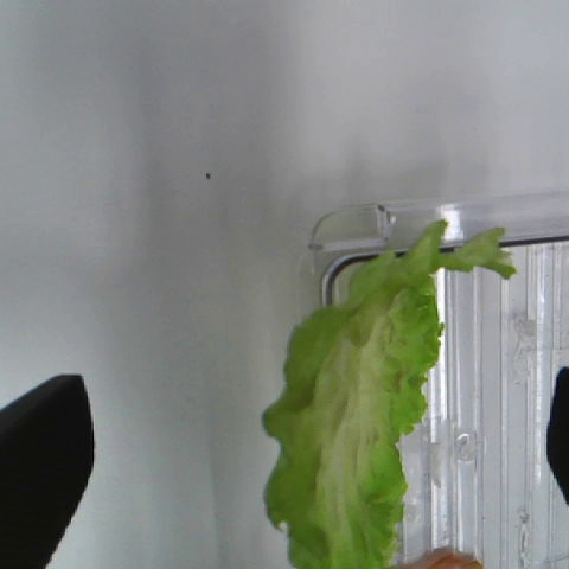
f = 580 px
For the fingertips to be even with the lettuce at pixel (360, 358), the arm must advance 3 cm.
With respect to the gripper tips, the lateral displacement of the lettuce at pixel (360, 358) is 1 cm to the right.
